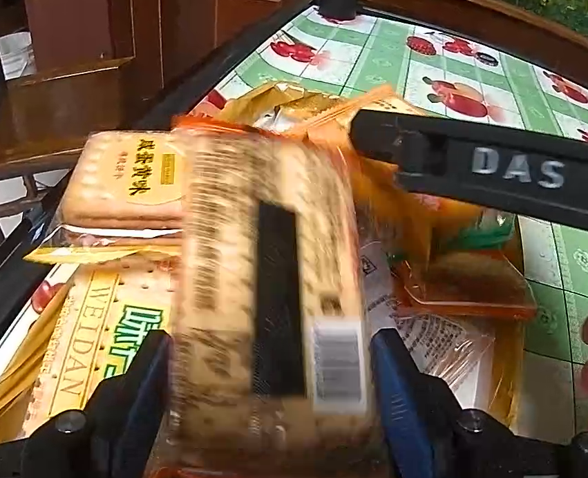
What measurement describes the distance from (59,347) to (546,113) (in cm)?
53.9

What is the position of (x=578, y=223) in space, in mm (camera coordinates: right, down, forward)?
(62, -3, 78)

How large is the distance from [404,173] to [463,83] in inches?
17.22

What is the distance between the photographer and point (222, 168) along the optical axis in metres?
0.137

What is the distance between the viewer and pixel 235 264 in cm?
11.8

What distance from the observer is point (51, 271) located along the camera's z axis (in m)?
0.196

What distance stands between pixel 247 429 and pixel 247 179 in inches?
2.99

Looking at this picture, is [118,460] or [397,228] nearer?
[118,460]

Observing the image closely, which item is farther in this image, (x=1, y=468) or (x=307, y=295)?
(x=307, y=295)

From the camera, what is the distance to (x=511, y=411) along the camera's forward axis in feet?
0.513

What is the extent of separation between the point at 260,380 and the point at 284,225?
47 mm

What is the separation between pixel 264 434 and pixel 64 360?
6.7cm

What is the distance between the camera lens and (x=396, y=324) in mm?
153

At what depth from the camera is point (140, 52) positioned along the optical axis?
4.304 ft

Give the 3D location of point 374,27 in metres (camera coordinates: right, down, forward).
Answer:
(0.120, -0.305, 0.557)

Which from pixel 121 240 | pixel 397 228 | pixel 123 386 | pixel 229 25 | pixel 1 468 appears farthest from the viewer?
pixel 229 25

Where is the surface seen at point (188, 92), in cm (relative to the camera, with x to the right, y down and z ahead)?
(-8.6, -12.0, 32.9)

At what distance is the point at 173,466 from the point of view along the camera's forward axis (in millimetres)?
90

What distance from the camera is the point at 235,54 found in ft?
1.288

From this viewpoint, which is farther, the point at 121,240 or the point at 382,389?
the point at 121,240

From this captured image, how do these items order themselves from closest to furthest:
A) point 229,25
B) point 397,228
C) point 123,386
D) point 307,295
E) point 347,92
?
point 123,386 → point 307,295 → point 397,228 → point 347,92 → point 229,25

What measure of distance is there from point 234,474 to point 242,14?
1.387 meters

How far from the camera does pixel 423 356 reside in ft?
0.497
